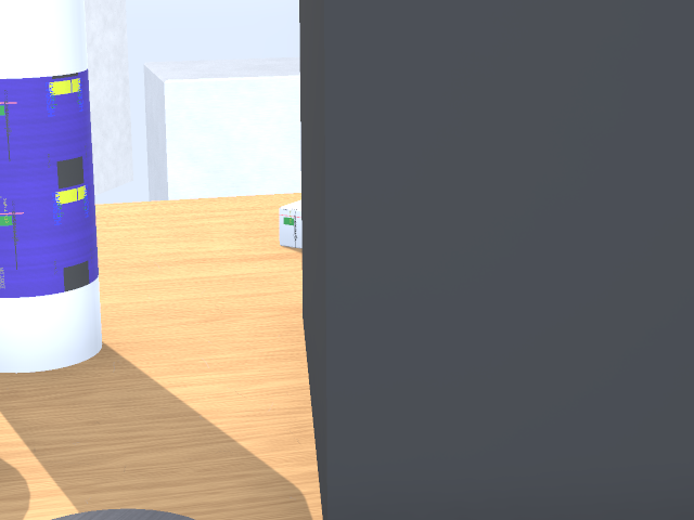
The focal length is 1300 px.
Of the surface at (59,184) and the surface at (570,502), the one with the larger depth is the surface at (59,184).
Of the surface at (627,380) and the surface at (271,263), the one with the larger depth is the surface at (271,263).
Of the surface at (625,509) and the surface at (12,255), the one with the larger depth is the surface at (12,255).
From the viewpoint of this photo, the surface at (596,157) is 0.429 metres away.
